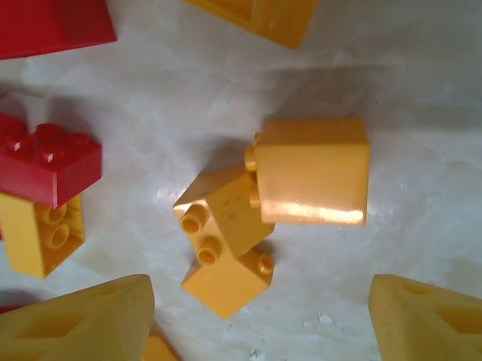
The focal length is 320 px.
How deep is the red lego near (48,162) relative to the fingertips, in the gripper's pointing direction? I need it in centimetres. about 5.4 cm
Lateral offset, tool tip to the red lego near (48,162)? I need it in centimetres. 9.0 cm left
